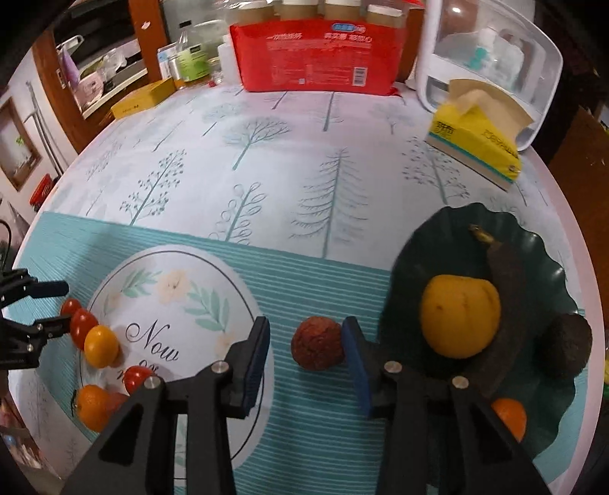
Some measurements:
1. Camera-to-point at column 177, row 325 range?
14.9 centimetres
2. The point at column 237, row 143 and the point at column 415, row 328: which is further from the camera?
The point at column 237, row 143
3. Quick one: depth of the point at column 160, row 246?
18.2 centimetres
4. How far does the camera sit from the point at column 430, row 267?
14.7 centimetres
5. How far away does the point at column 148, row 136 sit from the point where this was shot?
29.6 centimetres
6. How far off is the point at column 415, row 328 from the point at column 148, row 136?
46.5 centimetres
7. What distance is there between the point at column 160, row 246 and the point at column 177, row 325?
7.9 centimetres
